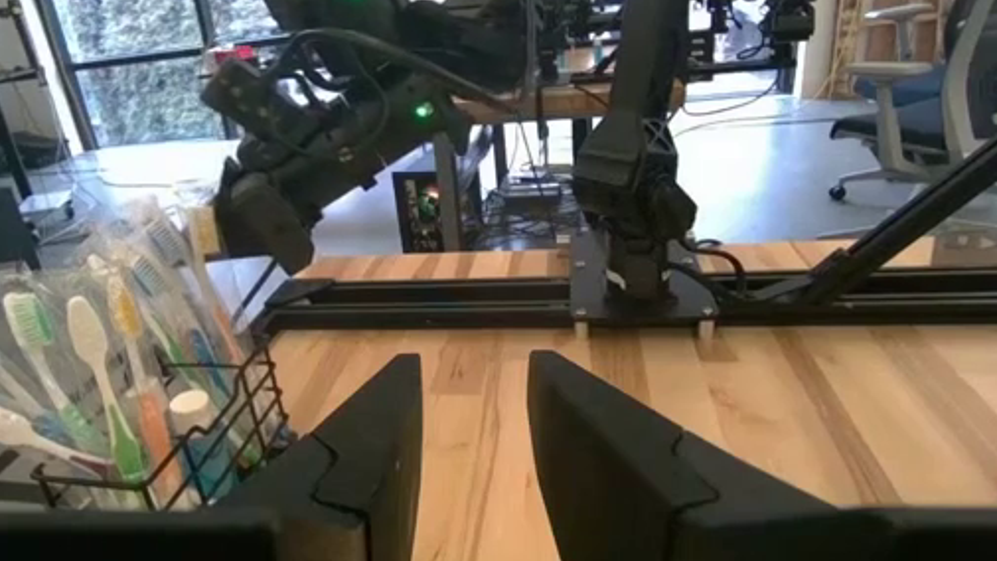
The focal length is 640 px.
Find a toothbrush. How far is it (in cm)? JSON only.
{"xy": [26, 309], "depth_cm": 31.6}
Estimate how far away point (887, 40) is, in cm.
343.4
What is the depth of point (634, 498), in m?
0.066
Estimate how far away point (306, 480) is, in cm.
6.3
